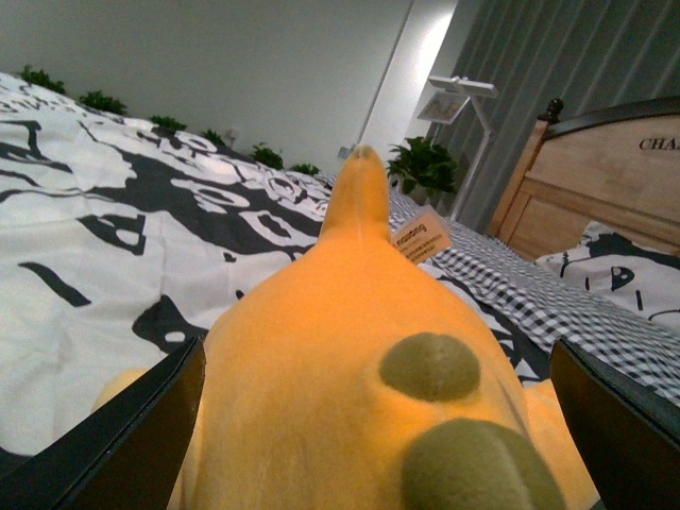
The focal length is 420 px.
The distance from the spot at (590, 426) to the headboard at (595, 171) is 1.684 m.
distance from the toy at (351, 384) to the spot at (594, 381) is roughly 0.051 m
The headboard at (595, 171) is at a depth of 1.496 m.
The difference in camera distance, the spot at (400, 309) minus the toy at (351, 384), is 0.039 m.
